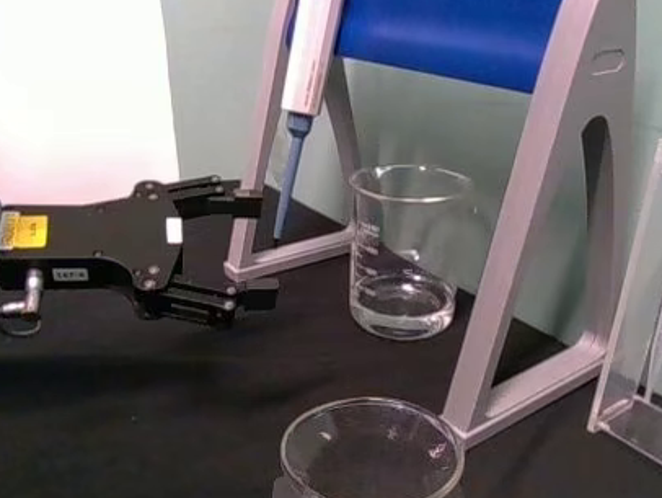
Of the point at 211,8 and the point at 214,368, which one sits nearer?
the point at 214,368

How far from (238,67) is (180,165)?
0.979 ft

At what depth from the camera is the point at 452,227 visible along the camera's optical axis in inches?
18.78

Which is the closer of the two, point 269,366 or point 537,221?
point 537,221

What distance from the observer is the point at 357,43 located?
0.471m

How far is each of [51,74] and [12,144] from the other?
11.8 cm

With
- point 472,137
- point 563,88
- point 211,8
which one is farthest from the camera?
point 211,8

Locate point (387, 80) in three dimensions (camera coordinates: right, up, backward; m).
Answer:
(0.053, 0.158, -0.619)

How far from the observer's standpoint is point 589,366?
444 mm

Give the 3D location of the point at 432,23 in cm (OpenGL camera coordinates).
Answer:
(6.4, 14.2, -41.4)

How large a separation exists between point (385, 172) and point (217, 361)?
0.674 ft

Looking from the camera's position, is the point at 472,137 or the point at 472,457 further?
the point at 472,137

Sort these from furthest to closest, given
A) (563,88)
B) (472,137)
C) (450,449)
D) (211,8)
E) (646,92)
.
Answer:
(211,8)
(472,137)
(646,92)
(563,88)
(450,449)

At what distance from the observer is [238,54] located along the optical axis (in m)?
0.833

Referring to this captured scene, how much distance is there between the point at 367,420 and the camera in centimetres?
16.2

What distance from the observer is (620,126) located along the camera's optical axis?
14.42 inches

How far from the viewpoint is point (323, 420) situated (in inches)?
6.31

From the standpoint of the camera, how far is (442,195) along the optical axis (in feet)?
1.691

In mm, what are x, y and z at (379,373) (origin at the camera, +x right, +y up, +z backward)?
(35, -90, -460)

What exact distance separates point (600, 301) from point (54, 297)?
44.1 centimetres

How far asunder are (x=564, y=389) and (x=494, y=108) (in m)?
0.228

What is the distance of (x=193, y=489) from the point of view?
35.0 centimetres

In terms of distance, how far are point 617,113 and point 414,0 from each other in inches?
5.95
